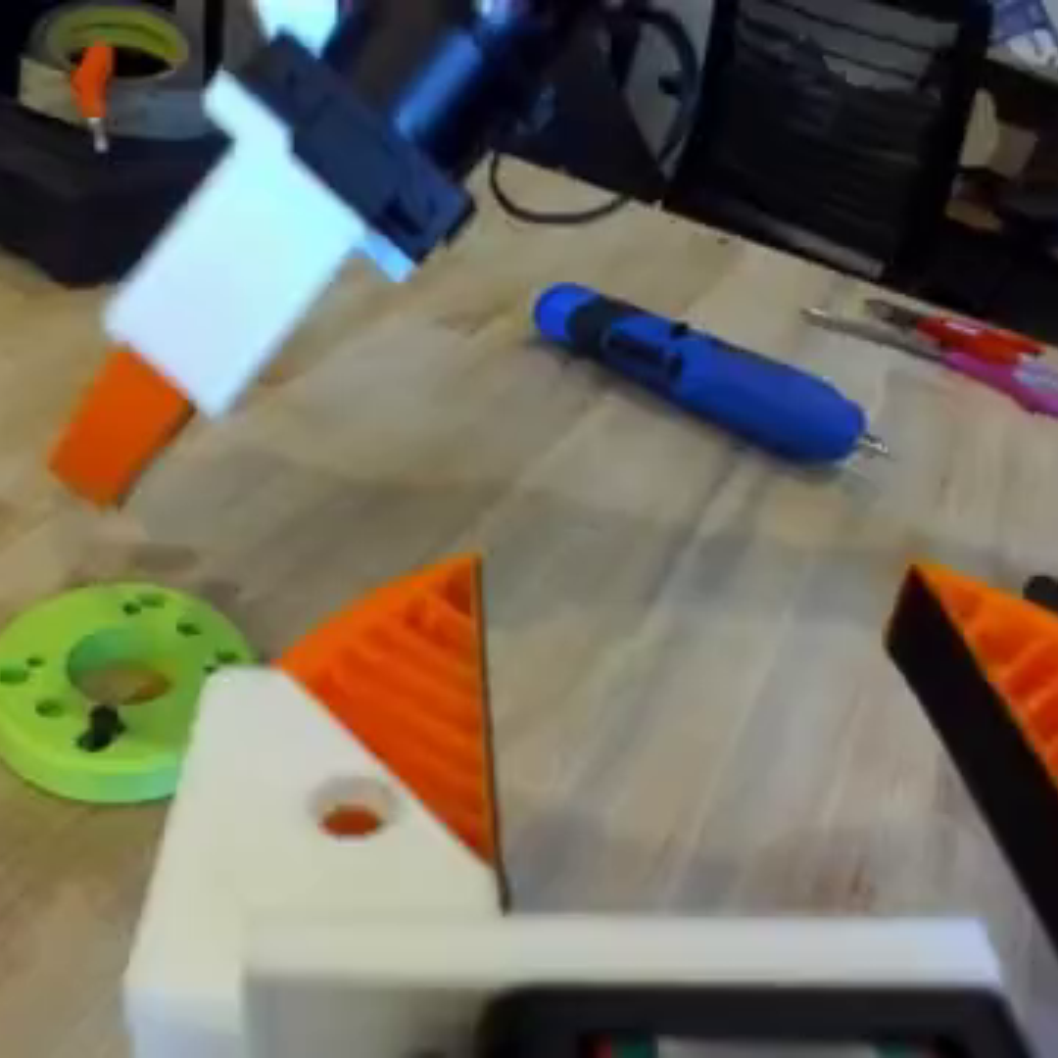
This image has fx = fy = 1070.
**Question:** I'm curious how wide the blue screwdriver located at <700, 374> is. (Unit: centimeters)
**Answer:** 4.5 centimeters

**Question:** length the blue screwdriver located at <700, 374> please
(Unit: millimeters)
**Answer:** 206 millimeters

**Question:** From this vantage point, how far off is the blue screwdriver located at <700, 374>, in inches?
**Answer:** 24.0 inches

